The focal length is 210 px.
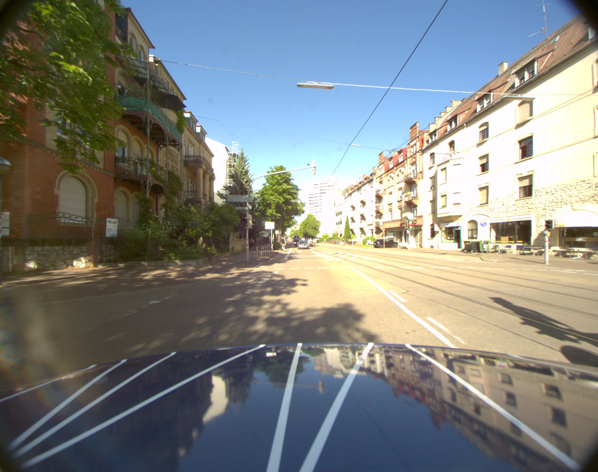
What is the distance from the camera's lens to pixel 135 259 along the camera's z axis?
35.2 feet

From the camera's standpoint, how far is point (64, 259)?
345 inches

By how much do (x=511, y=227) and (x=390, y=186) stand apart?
2446 centimetres

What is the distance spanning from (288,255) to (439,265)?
1326cm

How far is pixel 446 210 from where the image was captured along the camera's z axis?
26316mm

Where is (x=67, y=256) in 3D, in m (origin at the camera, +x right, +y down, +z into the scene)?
(-9.80, 0.77, 8.83)

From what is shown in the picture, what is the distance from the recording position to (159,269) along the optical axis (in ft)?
33.2

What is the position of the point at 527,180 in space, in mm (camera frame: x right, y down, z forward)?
(20324, -5199, 18729)

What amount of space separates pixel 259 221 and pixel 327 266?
53.9 feet

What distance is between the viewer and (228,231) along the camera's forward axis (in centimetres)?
1662

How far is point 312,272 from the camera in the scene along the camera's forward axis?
1034cm

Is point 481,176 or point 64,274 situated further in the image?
point 481,176

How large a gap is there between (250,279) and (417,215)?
1297 inches

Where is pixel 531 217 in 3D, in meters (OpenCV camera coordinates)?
(20.14, -1.79, 18.30)

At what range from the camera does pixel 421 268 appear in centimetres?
1127

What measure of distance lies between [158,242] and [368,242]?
1696 inches

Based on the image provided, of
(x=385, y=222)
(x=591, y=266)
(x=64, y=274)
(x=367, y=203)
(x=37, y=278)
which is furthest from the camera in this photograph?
(x=367, y=203)

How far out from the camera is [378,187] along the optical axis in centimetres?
4749

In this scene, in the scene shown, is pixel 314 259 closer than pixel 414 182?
Yes

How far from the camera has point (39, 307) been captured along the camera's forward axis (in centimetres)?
515

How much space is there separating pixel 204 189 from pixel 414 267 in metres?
22.5

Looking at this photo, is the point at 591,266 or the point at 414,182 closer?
the point at 591,266

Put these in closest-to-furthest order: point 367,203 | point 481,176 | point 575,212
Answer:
point 575,212 → point 481,176 → point 367,203
